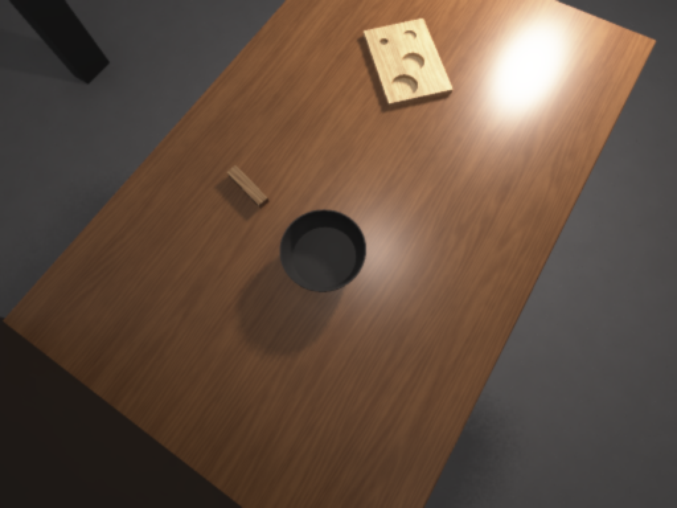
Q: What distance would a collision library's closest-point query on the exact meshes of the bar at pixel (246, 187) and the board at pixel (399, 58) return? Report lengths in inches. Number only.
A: 9.0
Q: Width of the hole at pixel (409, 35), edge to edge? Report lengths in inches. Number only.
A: 0.8
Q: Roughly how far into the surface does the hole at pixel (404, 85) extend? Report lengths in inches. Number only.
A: 0.3
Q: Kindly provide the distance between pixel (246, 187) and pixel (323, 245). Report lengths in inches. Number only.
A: 5.3
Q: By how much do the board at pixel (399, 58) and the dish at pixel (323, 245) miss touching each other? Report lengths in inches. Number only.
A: 7.9
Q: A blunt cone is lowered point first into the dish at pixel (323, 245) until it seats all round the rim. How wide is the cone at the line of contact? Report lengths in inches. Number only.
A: 4.1
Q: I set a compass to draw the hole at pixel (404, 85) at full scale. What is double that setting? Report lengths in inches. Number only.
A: 1.6
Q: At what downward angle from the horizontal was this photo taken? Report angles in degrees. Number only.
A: 71
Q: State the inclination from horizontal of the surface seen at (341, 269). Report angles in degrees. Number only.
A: 1
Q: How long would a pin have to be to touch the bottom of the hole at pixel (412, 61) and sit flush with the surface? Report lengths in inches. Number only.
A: 0.3
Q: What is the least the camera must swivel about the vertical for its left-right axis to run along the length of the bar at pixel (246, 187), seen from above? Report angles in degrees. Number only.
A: 47
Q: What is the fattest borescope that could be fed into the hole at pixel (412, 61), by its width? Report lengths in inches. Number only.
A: 1.4
